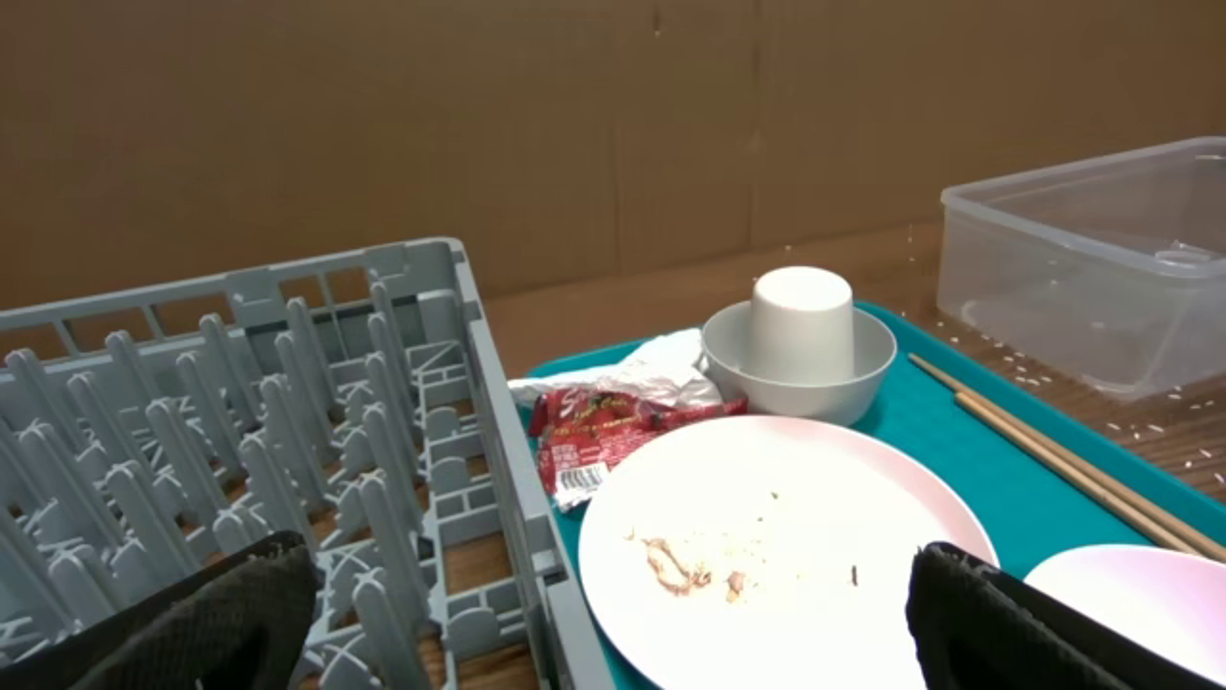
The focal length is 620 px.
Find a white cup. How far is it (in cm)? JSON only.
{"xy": [801, 345], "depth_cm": 36.2}
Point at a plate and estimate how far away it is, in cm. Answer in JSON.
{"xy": [794, 489], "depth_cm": 33.0}
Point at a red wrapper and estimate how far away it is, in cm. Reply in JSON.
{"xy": [589, 424], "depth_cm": 35.6}
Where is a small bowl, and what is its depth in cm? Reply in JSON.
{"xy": [832, 403], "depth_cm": 35.4}
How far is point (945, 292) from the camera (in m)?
0.51
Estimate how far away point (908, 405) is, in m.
0.41
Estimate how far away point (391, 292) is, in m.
0.47
